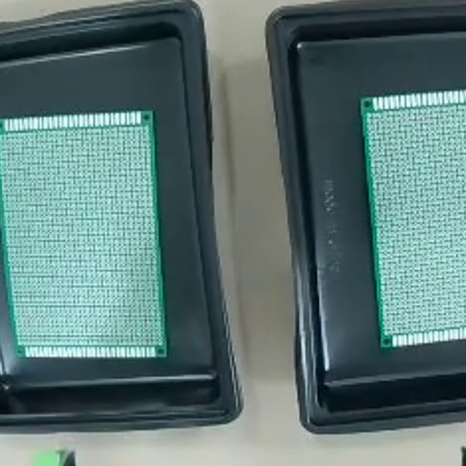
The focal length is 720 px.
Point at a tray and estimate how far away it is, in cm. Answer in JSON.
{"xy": [395, 351], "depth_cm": 34.1}
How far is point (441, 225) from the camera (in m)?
0.328
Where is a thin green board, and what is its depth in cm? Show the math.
Location: (78, 191)
Opposite edges: (73, 116), (87, 358)
Apparent span = sqrt((87 - 73)**2 + (358 - 116)**2) = 242 px
Real span ~ 11.9 cm
Distance from the camera = focal length * real span / apparent span = 720 * 11.9 / 242 = 35.4 cm
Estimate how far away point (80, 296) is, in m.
0.340
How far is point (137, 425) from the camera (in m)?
0.326
